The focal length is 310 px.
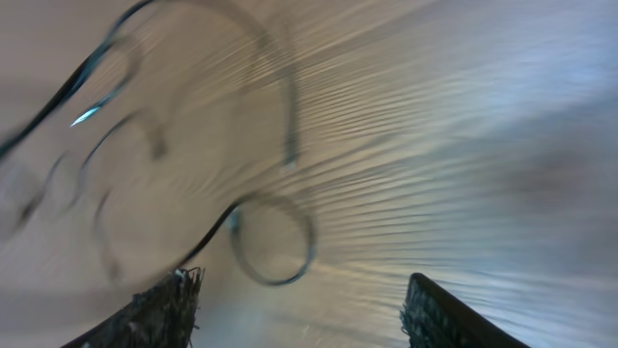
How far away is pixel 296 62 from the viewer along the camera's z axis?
331 millimetres

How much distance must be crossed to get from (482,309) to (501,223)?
73mm

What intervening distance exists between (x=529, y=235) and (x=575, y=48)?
127 millimetres

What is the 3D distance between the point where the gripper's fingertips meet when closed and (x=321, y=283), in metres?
0.264

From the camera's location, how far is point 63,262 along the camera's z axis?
2.522 feet

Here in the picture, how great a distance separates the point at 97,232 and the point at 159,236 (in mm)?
302

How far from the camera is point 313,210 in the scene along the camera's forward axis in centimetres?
33.9

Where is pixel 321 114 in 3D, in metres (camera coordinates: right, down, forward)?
(0.015, -0.059, 0.319)

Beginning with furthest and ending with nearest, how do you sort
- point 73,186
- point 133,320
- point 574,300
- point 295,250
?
point 73,186 → point 295,250 → point 574,300 → point 133,320

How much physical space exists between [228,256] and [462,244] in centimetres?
30.7

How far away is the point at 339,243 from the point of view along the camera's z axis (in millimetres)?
323

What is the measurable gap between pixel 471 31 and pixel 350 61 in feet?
0.338

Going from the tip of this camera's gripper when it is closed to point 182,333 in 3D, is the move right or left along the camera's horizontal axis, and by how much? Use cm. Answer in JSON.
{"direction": "left", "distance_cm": 3.3}

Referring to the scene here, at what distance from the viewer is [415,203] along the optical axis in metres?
0.270

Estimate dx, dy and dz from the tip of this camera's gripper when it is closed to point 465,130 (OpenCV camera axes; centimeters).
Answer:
(12.4, -6.7, 14.6)

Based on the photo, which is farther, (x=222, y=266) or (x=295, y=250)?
(x=222, y=266)

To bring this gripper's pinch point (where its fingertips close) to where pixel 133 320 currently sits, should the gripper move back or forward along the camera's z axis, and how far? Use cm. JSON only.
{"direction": "back", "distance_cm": 3.3}

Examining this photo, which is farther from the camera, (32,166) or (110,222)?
(32,166)

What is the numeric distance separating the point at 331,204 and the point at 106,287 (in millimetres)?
697

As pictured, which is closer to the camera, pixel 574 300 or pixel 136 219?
pixel 574 300

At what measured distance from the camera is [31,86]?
2.403 ft

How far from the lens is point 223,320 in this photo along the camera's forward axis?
46.3 centimetres

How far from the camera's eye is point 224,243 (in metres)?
0.440

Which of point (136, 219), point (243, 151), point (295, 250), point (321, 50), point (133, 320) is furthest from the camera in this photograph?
point (136, 219)

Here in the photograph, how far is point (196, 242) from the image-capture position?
0.483 metres

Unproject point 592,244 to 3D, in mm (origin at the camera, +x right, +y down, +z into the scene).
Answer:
(187, 47, 203)

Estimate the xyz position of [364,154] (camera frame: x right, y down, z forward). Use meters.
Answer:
(0.055, -0.017, 0.295)
